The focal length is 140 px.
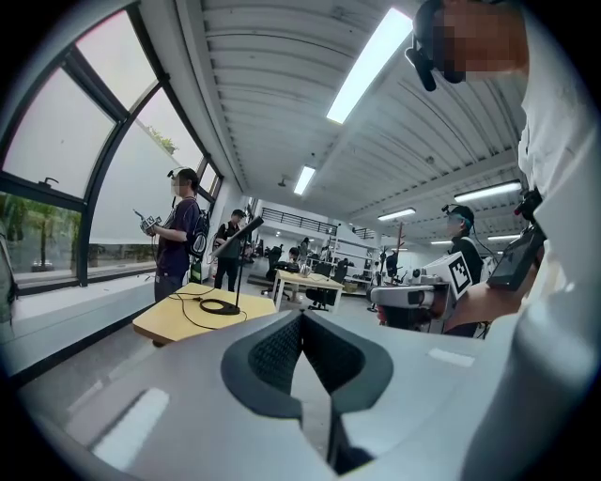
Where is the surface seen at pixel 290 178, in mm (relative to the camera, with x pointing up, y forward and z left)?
(1617, 3447, 238)

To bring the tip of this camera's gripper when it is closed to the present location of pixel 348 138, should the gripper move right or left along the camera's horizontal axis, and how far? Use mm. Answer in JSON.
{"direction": "right", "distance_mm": 647}

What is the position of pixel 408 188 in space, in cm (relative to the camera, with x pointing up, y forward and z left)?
(115.0, 254.8, -234.1)

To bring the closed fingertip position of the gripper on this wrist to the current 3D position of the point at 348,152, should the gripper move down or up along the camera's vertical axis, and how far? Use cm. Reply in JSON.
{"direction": "up", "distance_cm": 156.1}

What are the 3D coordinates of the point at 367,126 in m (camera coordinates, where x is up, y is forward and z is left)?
(1.549, 1.499, -0.910)

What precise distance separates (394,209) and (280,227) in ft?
11.999

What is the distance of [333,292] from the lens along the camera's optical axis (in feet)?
7.759

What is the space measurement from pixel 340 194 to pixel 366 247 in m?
1.995

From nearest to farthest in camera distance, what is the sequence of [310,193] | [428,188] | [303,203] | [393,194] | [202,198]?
1. [428,188]
2. [202,198]
3. [393,194]
4. [310,193]
5. [303,203]

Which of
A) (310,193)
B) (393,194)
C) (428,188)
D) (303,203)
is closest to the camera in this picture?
(428,188)

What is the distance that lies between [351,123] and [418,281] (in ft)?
6.482

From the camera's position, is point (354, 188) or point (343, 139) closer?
point (343, 139)

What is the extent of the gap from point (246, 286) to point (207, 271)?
3.574ft

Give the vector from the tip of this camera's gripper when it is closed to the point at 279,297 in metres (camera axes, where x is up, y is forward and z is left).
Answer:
(-0.799, 1.955, 0.320)

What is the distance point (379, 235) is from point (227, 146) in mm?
4936

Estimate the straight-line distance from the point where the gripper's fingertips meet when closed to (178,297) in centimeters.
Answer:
85.5

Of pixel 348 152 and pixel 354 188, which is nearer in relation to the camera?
pixel 348 152

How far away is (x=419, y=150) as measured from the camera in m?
1.540

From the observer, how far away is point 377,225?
14.807 feet

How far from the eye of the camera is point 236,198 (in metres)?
3.957

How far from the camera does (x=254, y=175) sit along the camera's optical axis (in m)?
3.613

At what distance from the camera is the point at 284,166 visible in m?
2.993

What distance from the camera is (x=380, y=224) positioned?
446.6 centimetres

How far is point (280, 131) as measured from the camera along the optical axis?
6.419ft

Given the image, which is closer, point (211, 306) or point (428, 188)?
point (211, 306)

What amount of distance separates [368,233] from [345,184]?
2500 mm

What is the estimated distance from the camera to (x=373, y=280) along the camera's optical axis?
421.6 centimetres
